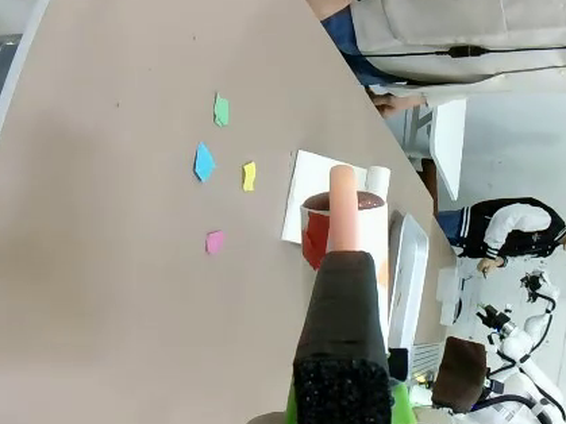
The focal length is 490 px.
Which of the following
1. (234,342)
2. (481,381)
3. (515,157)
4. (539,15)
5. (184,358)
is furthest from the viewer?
(515,157)

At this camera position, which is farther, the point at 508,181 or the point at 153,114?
the point at 508,181

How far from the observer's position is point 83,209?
0.289 m

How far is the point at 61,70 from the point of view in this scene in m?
0.262

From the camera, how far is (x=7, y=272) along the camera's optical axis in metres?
0.241

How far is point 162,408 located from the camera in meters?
0.365

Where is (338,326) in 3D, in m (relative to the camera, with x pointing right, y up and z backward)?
(0.013, -0.026, -0.111)

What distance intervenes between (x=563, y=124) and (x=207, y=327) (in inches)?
127.19

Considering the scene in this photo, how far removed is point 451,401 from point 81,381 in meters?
0.884

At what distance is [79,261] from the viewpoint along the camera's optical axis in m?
0.288

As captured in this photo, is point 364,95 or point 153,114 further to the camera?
point 364,95

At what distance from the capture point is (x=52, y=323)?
0.883 ft

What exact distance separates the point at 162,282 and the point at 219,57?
0.623ft

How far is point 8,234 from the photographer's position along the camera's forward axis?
0.240 metres

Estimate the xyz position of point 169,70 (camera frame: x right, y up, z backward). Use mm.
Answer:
(-84, 104, -345)

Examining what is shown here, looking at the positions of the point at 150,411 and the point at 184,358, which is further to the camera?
the point at 184,358

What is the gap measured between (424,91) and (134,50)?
68.7 centimetres

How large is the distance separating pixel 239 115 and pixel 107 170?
16.0cm

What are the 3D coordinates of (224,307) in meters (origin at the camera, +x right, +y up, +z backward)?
(-0.053, -0.086, -0.439)

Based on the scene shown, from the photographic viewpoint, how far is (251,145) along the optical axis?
1.503 feet

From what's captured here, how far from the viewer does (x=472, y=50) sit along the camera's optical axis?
74.2 cm

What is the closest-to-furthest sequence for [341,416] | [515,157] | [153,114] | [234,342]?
[341,416]
[153,114]
[234,342]
[515,157]

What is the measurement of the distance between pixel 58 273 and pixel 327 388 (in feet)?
0.756
